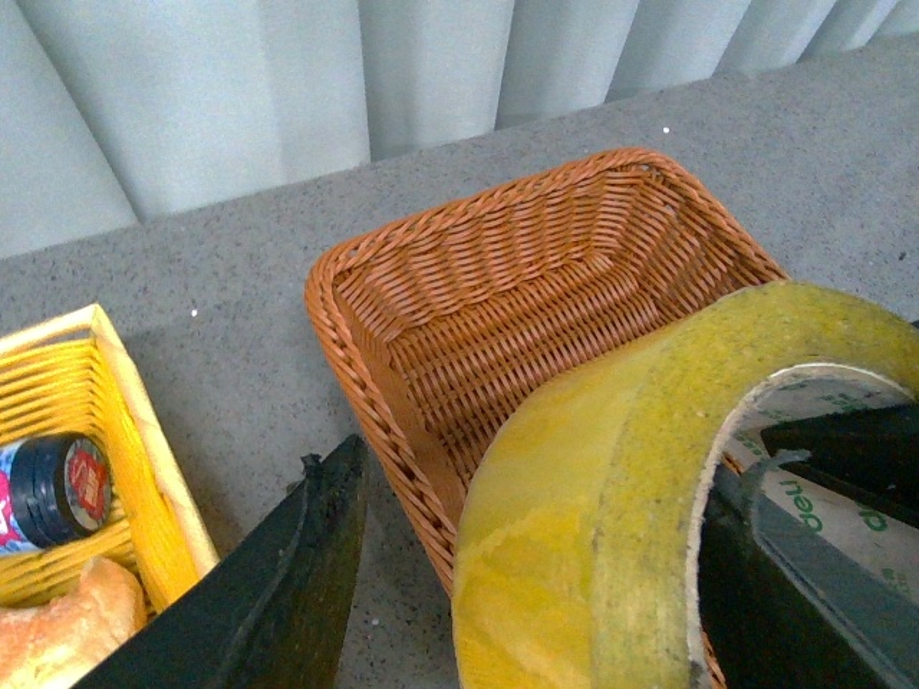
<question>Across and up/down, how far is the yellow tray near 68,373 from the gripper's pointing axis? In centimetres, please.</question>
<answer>19.2 centimetres left; 7.4 centimetres down.</answer>
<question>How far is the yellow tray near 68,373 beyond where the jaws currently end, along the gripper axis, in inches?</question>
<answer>5.7 inches.</answer>
